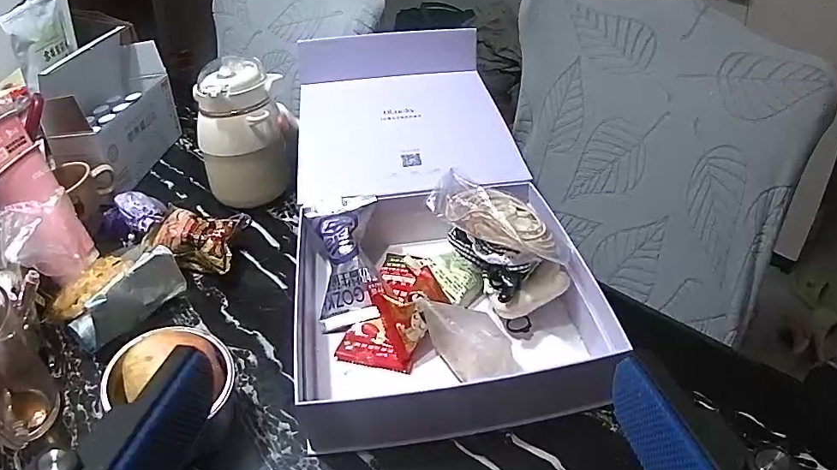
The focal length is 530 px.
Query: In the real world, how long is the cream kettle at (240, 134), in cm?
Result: It's 16.8 cm long.
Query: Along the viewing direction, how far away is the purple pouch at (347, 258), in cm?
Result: Maybe 42.4 cm.
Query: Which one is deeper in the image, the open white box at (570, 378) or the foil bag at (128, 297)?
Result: The foil bag is the farther one.
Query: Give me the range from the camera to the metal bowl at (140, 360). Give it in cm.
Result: Looks like 29.5 cm.
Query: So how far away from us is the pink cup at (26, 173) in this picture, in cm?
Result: 40.6 cm or so.
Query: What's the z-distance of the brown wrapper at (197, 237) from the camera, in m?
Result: Its depth is about 0.480 m.
